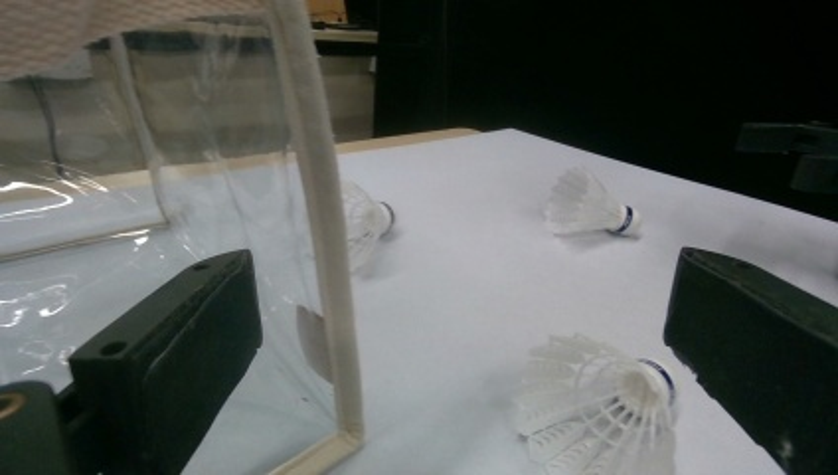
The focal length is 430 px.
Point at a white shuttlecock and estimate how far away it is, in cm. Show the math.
Location: (584, 210)
Edges: (592, 229), (594, 176)
Size in the image = √((594 − 592)² + (229 − 176)²) = 53 px
Physical size ≈ 4.6 cm
Depth = focal length × physical size ÷ size in the image = 430 × 4.6 ÷ 53 = 37.3 cm
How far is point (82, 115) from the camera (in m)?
0.345
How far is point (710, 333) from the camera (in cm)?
7.7
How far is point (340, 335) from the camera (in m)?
0.153
